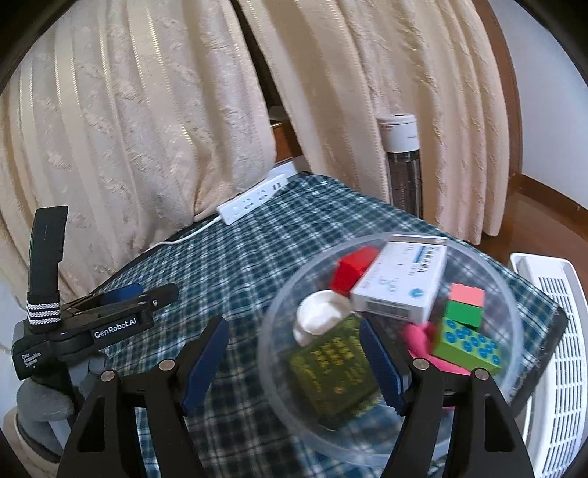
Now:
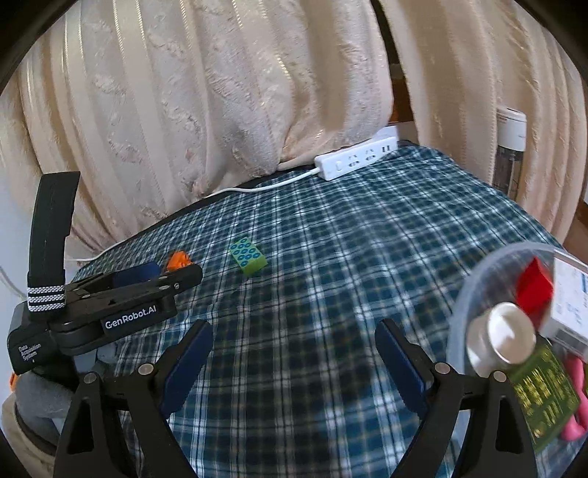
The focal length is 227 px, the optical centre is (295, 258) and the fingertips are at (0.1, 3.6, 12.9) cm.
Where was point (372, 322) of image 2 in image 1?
[231, 322]
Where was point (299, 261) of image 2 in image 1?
[197, 291]
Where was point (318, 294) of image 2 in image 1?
[205, 310]
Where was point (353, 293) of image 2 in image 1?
[223, 305]
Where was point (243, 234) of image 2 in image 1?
[166, 278]
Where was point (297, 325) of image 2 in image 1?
[191, 332]
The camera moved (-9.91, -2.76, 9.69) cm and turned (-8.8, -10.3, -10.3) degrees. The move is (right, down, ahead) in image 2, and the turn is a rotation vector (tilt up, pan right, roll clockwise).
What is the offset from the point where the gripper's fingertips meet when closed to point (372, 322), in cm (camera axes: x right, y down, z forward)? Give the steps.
In image 1: (231, 322)
Lens distortion: too large to triangulate
Estimated depth ~ 17.6 cm
Right of the camera ~ 6.4 cm
Down from the camera ~ 5.3 cm
From the fingertips = (right, down, depth) - fingertips = (6.4, 5.3, 17.6) - (0.1, 3.6, 12.9) = (6.3, 1.7, 4.7) cm
Would the fingertips close on that exact spot? no
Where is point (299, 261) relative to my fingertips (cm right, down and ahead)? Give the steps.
In image 1: (197, 291)
Lens distortion: too large to triangulate
Estimated depth ~ 25.8 cm
Right of the camera = (x - centre x) * depth / focal length = (299 - 295) * 25.8 / 227 = 0.5 cm
Down from the camera = (y - centre y) * depth / focal length = (261 - 258) * 25.8 / 227 = 0.3 cm
From the fingertips = (right, down, depth) - fingertips = (0.5, 0.3, 25.8) - (0.1, 3.6, 12.9) = (0.4, -3.3, 12.9) cm
Would the fingertips close on that exact spot? no
